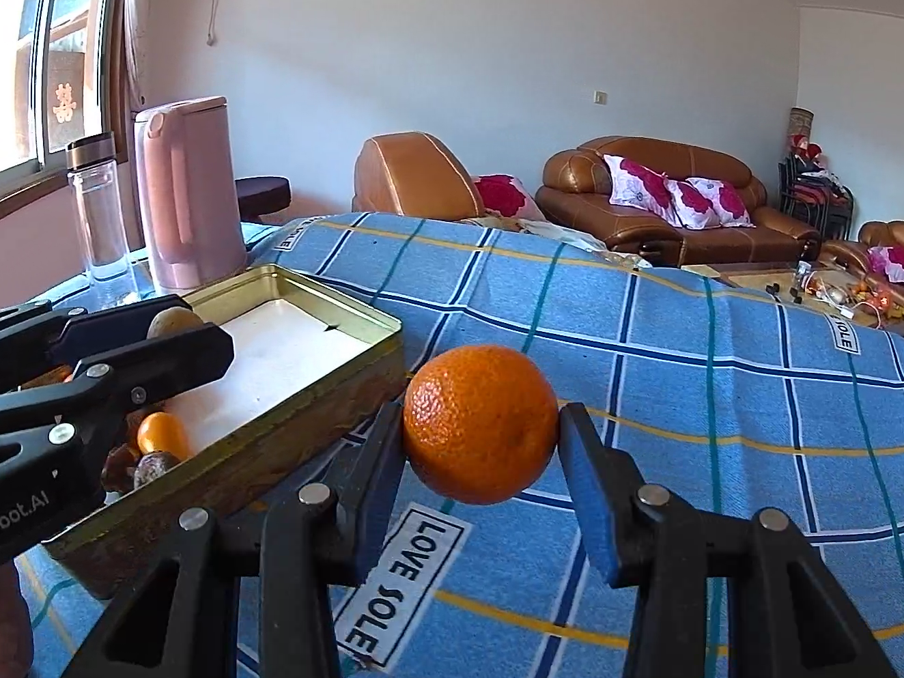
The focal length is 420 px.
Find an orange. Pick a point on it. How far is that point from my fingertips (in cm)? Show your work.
Where the fingertips would meet: pixel (483, 420), depth ≈ 12.9 cm
Orange: pixel (481, 409), depth ≈ 10.5 cm
Forward = object depth - fingertip depth = 10.5 - 12.9 = -2.4 cm
Right of the fingertips ≈ -0.1 cm
Down from the fingertips ≈ -1.0 cm
Straight-line distance = √(forward² + right² + down²) = √((-2.4)² + (-0.1)² + (-1.0)²) = 2.6 cm
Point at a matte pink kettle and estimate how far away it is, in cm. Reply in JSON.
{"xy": [185, 156], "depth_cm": 34.5}
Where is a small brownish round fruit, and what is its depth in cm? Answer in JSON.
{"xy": [173, 319], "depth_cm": 11.5}
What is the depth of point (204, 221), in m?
0.40
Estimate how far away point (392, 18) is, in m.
2.01
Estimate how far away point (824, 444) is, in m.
0.23
